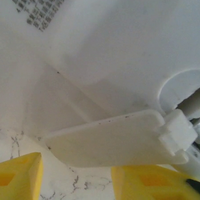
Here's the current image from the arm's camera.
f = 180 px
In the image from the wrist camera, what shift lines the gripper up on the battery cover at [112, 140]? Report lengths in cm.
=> 1.3 centimeters right, 2.8 centimeters up
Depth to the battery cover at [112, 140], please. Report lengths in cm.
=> 6.6 centimeters
